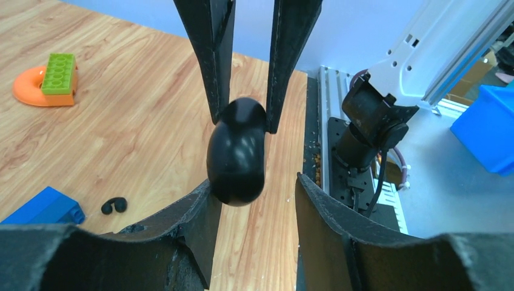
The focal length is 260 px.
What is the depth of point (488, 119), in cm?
52.4
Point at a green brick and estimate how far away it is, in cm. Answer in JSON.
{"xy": [56, 86], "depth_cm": 36.9}
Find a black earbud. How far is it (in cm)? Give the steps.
Pixel: (118, 200)
Edge pixels: (101, 207), (126, 203)
Size in pixels = sqrt((126 - 101)^2 + (207 - 203)^2) = 25 px
Actual size: about 2.7 cm
Distance = focal length * actual size / size in pixels = 260 * 2.7 / 25 = 28.1 cm
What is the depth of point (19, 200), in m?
0.286
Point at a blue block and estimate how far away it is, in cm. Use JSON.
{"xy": [50, 208], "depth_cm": 25.8}
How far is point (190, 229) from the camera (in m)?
0.076
